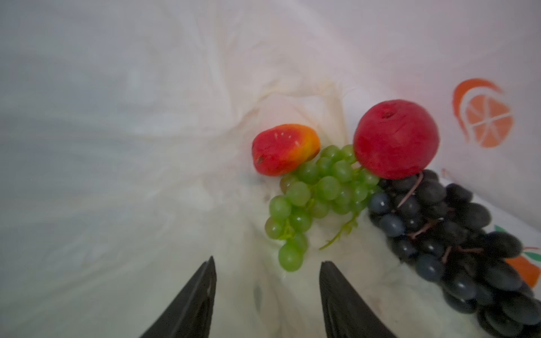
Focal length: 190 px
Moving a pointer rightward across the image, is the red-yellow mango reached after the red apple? no
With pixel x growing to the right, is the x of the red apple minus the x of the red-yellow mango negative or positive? positive
